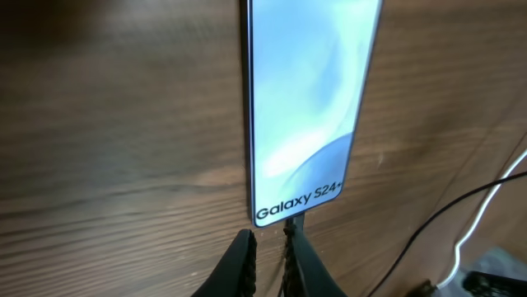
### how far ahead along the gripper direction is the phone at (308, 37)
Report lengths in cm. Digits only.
7

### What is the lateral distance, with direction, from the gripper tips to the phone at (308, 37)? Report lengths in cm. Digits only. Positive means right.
2

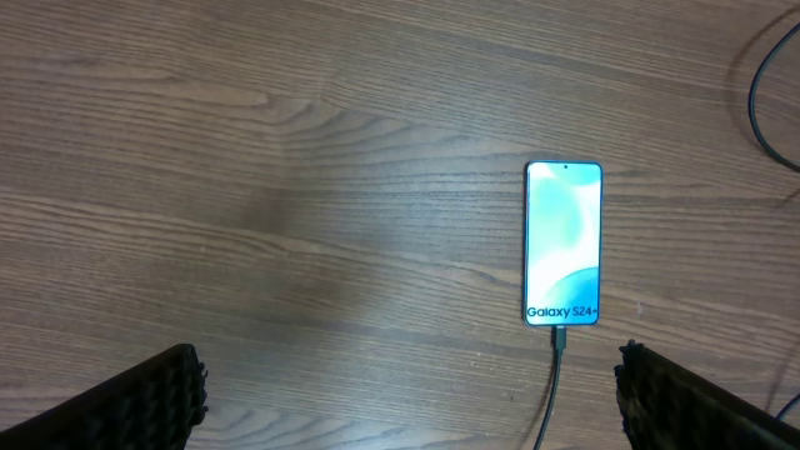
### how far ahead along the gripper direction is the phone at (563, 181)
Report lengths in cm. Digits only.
29

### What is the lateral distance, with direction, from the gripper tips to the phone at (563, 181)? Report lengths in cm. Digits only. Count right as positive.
15

